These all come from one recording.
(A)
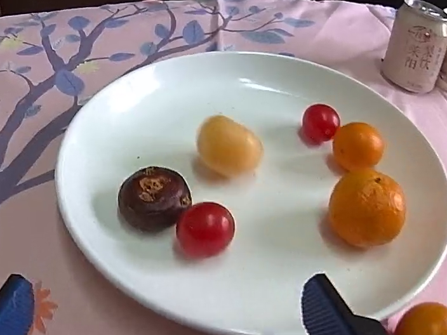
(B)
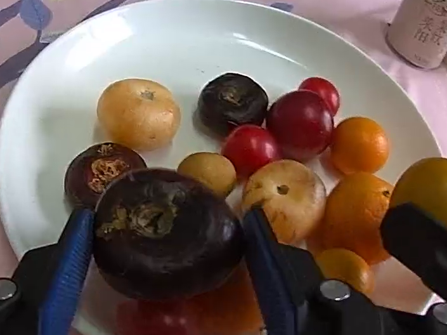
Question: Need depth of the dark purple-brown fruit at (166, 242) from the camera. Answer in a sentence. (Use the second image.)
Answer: From where the picture was taken, the dark purple-brown fruit at (166, 242) is about 10.6 centimetres away.

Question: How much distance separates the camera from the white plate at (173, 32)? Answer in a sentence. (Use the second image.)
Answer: Along the camera's viewing axis, the white plate at (173, 32) is 27.2 centimetres out.

